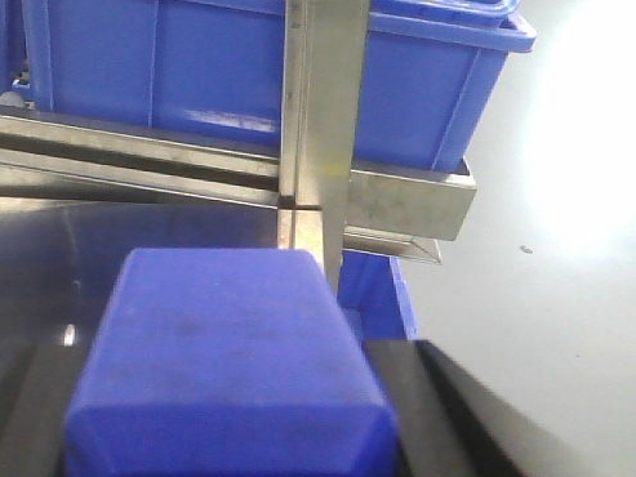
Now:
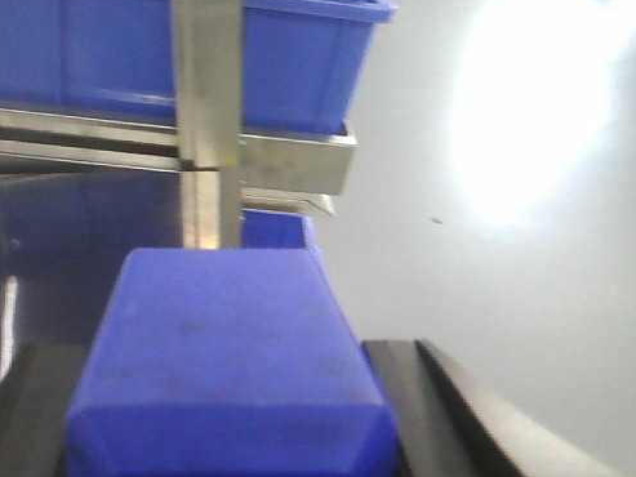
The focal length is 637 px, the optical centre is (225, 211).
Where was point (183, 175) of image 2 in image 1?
[282, 213]
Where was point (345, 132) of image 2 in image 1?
[465, 171]
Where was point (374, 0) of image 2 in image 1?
[511, 26]
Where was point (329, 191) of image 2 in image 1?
[441, 236]
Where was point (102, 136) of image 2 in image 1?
[195, 162]
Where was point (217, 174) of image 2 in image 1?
[320, 214]
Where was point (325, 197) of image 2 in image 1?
[436, 242]
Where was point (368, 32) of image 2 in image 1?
[502, 62]
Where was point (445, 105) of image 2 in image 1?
[535, 123]
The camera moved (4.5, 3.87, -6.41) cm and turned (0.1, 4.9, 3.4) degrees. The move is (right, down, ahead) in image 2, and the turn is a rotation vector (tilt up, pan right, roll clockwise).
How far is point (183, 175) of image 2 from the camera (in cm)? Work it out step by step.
Match in image 1: (282, 213)
Lens distortion: small
Corrected for the turn = (282, 213) rotated by (-0.1, -4.9, -3.4) degrees = (227, 212)
Shift in x = 227 - 183 = 44 px
Pixels from centre = 227 - 225 = 2 px
Depth = (focal length · move right - pixels from centre · move ahead) / shift = (637 · 4.5 - 2 · (-6.41)) / 44 = (2866.5 - (-12.82)) / 44 = 2879.32 / 44 = 65.4 cm
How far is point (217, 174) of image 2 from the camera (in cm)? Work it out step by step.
Match in image 1: (320, 214)
Lens distortion: small
Corrected for the turn = (320, 214) rotated by (-0.1, -4.9, -3.4) degrees = (265, 211)
Shift in x = 265 - 217 = 48 px
Pixels from centre = 265 - 225 = 40 px
Depth = (focal length · move right - pixels from centre · move ahead) / shift = (637 · 4.5 - 40 · (-6.41)) / 48 = (2866.5 - (-256.4)) / 48 = 3122.9 / 48 = 65.1 cm
